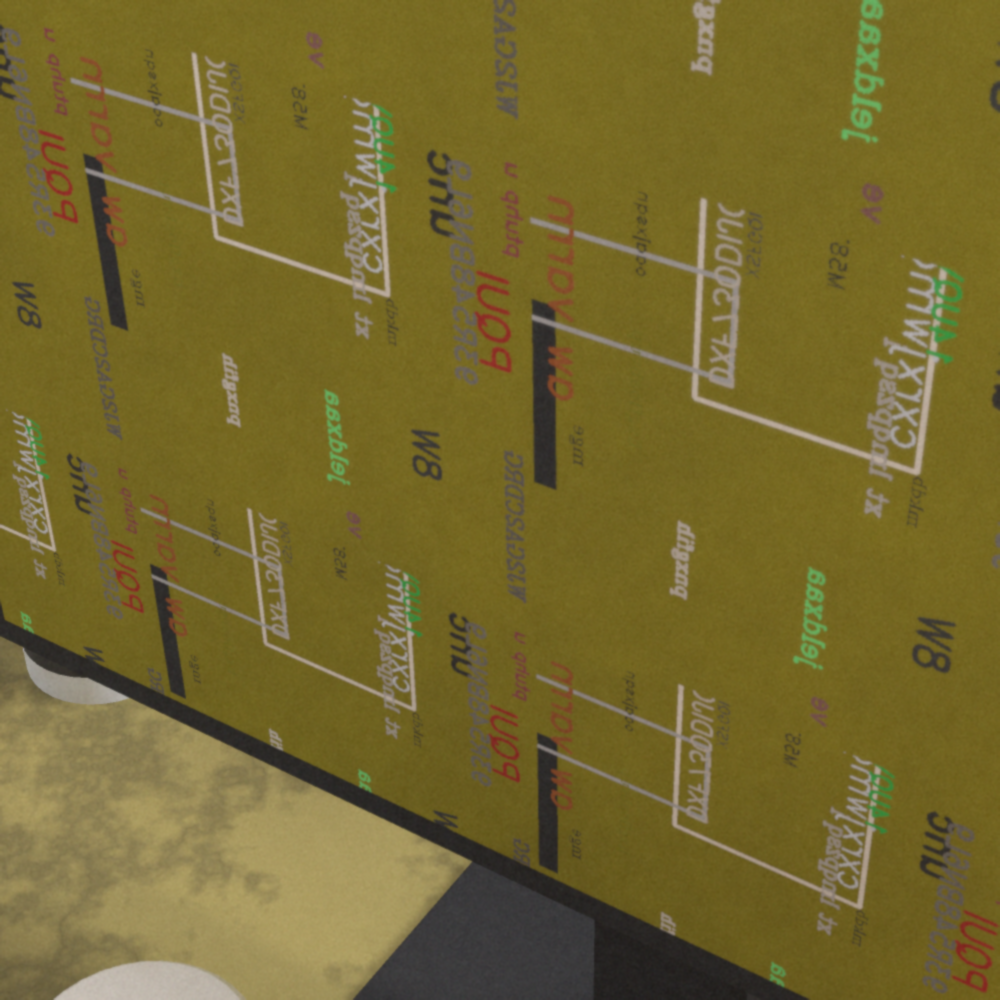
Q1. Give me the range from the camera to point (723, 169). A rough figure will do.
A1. That's 45 cm.

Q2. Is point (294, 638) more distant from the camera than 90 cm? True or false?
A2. false

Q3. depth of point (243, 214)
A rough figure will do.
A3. About 55 cm.

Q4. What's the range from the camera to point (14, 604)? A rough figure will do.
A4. Depth: 73 cm.

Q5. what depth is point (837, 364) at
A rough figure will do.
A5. 46 cm, roughly.

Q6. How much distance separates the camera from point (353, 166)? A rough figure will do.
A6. It's about 52 cm away.

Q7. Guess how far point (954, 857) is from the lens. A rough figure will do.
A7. Point (954, 857) sits about 53 cm away.

